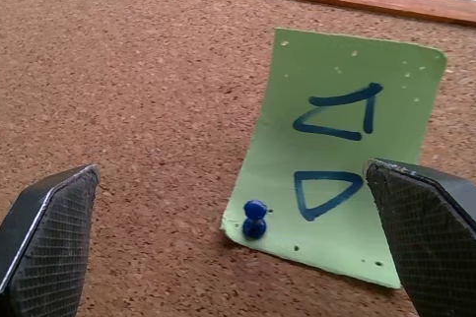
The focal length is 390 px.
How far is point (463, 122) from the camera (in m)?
0.14
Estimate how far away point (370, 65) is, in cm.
12.2
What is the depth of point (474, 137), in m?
0.13
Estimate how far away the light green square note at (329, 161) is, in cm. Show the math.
Real size: about 7.2 cm
Endpoints: (308, 265), (355, 37)
Size in pixels = sqrt((355 - 308)^2 + (265 - 37)^2) = 233 px
Depth = focal length * real size / size in pixels = 390 * 7.2 / 233 = 12.1 cm
